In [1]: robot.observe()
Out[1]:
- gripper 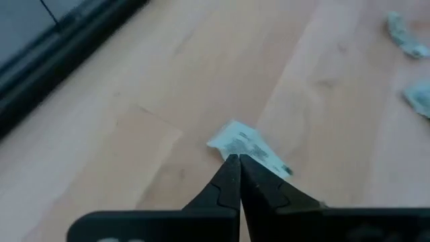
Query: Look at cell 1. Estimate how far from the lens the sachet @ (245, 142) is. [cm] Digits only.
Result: 16.5
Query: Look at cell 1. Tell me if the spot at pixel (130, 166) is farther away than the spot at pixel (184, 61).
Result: No
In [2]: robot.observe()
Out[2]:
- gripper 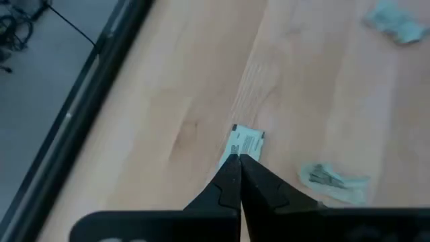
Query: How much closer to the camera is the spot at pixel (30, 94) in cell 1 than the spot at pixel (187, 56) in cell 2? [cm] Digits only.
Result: 10.0
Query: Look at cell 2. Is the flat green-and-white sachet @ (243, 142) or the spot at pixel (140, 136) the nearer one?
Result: flat green-and-white sachet @ (243, 142)
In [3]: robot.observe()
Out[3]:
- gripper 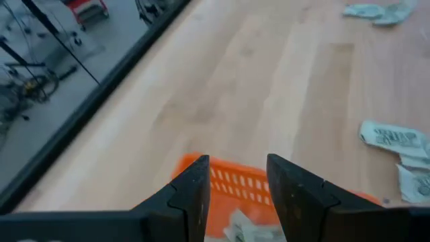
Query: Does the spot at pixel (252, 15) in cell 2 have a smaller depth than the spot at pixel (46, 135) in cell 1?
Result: No
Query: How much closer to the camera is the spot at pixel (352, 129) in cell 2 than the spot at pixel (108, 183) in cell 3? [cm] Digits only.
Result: 6.7
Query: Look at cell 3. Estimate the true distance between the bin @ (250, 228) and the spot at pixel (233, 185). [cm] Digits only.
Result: 3.7
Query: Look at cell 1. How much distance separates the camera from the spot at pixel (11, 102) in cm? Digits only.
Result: 15.8
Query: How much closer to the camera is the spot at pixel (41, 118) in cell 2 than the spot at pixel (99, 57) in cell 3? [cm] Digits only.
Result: 74.7
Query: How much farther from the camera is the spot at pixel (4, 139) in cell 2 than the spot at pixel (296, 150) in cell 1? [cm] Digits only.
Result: 132.4
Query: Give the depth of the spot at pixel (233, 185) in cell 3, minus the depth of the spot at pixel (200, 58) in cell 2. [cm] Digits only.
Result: -6.2
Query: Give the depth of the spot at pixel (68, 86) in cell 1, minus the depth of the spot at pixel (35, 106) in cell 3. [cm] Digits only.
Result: -176.8
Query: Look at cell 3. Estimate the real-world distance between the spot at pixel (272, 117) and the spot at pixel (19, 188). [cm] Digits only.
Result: 33.2
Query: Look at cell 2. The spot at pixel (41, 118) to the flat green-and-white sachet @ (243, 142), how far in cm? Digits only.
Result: 175.1
